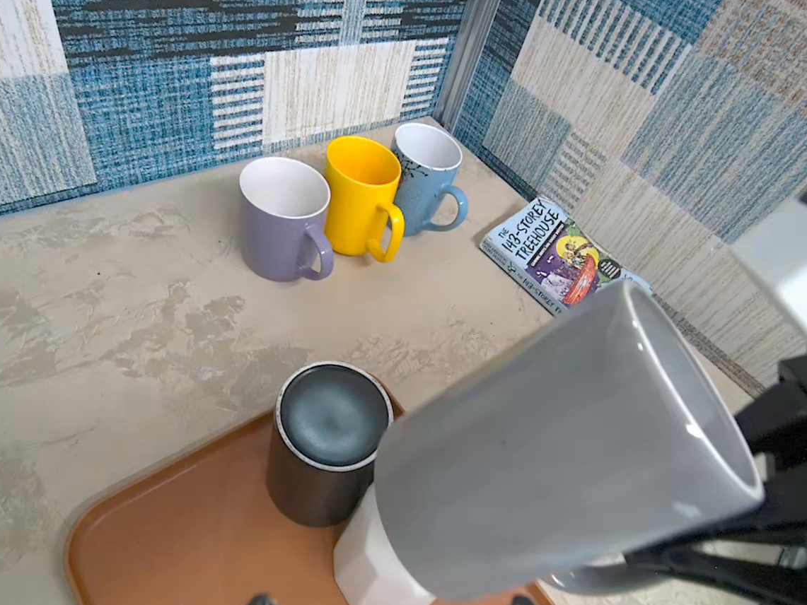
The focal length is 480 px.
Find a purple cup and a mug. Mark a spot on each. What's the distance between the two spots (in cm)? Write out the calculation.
Purple cup: at (283, 187), depth ≈ 49.9 cm
Mug: at (585, 452), depth ≈ 14.0 cm
Offset across the image ≈ 25.6 cm
Depth offset = 49.9 - 14.0 = 35.9 cm
Distance = √(offset across the image² + depth offset²) = √(25.6² + 35.9²) = 44.1 cm
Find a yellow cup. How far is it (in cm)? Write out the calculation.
Location: (363, 164)
Edge pixels: (330, 199), (393, 199)
Apparent size = 393 - 330 = 63 px
Actual size ≈ 6.5 cm
Distance from the camera = focal length × actual size / apparent size = 480 × 6.5 / 63 = 49.5 cm
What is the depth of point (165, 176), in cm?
58.2
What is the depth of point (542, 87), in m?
0.710
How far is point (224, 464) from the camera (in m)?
0.379
